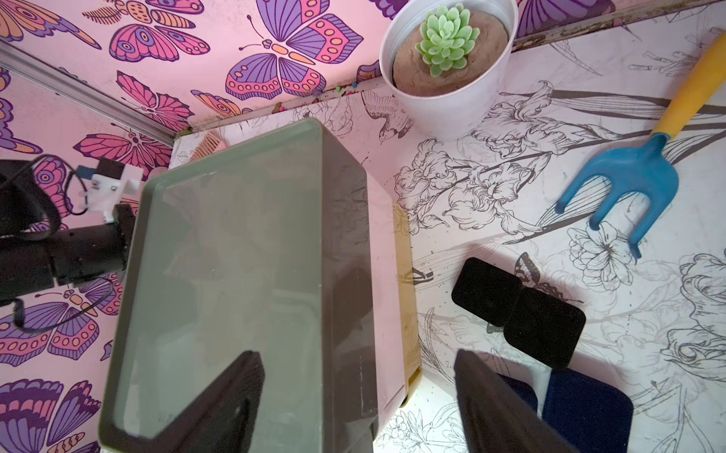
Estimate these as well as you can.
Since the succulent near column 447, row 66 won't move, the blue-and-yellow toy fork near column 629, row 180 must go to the left in the image to meet it.
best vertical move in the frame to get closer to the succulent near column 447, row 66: up
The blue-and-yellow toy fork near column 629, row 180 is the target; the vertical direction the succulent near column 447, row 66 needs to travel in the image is down.
